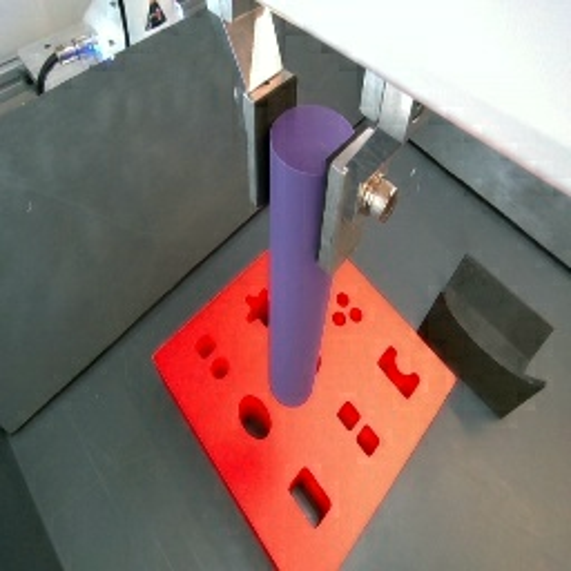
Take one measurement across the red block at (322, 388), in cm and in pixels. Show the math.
True size ≈ 22.5 cm
Opposite edges: (223, 480), (399, 319)
Size in the image = sqrt((399 - 223)^2 + (480 - 319)^2) = 239 px
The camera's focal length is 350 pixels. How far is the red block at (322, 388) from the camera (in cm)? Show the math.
Distance = focal length * true size / size in the image = 350 * 22.5 / 239 = 32.9 cm
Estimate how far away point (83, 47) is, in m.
0.557
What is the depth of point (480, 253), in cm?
50.5
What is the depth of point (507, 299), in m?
0.434
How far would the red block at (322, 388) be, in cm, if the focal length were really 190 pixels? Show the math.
Distance = focal length * true size / size in the image = 190 * 22.5 / 239 = 17.9 cm
